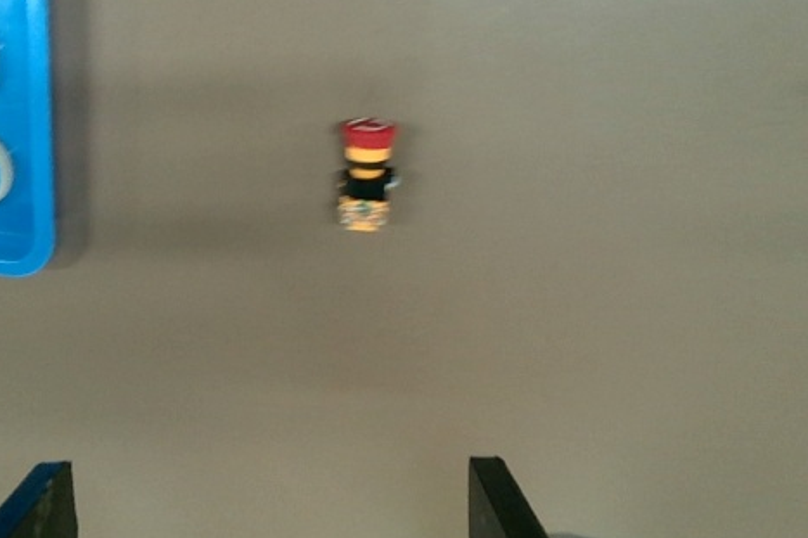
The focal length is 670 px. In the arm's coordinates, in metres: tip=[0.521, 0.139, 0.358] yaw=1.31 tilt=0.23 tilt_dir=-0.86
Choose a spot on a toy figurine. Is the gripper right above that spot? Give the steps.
Toy figurine: pixel (365, 177)
Going straight down, the gripper lands at: (355, 171)
Offset right in the image: about 0.007 m
Offset up in the image: about -0.004 m
Image right, in the arm's axes = (cos(yaw), sin(yaw)) = (cos(1.31), sin(1.31)) = (0.258, 0.966)
Image up, in the arm's axes = (-sin(yaw), cos(yaw)) = (-0.966, 0.258)
Move = offset right * image right + offset up * image up = 0.007 * (0.258, 0.966) + (-0.004) * (-0.966, 0.258) = (0.006, 0.006) m
Goal = tip + move = (0.521, 0.139) + (0.006, 0.006) = (0.527, 0.145) m
Length of the move = sqrt(0.006^2 + 0.006^2) = 0.008 m
Lined up (within 0.02 m)? 0.008 < 0.02, so yes
